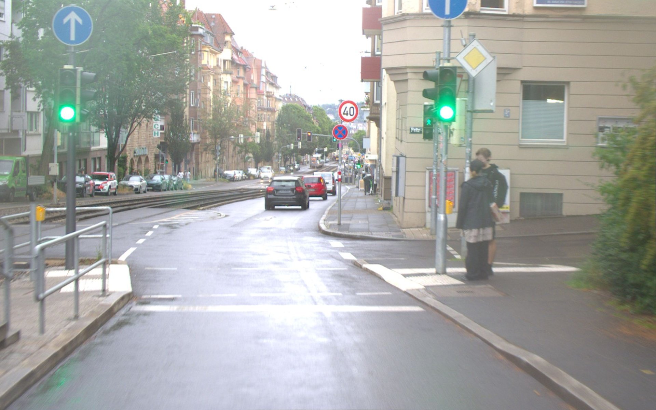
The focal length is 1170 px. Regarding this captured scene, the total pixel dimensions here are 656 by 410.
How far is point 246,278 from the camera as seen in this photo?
16.9 metres

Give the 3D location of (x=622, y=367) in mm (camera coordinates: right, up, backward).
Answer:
(2255, -1261, -8899)

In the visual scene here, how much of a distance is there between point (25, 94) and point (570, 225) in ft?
135

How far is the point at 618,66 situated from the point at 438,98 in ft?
14.7

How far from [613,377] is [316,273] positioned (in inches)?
391

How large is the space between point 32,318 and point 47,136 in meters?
68.2

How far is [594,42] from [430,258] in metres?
10.6

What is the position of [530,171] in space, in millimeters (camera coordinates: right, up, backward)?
(5094, 723, -29075)

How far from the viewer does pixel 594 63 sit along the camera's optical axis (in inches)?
1134

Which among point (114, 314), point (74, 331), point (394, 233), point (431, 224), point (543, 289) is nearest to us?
point (74, 331)

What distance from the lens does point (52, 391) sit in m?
8.29

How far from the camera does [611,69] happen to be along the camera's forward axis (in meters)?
28.8

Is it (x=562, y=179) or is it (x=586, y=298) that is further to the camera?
(x=562, y=179)

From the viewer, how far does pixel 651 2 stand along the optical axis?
28.6 m

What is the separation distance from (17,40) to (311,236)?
39025mm

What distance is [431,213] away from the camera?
29.2 meters

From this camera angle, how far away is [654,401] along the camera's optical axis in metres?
7.41

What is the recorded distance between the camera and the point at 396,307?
13.7m

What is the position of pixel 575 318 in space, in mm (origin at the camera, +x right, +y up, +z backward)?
(2568, -1204, -12023)

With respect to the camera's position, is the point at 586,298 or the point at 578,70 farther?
the point at 578,70

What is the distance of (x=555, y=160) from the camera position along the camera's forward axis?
29010mm

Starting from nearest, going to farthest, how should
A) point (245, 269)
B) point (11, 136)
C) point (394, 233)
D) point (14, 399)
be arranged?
point (14, 399)
point (245, 269)
point (394, 233)
point (11, 136)
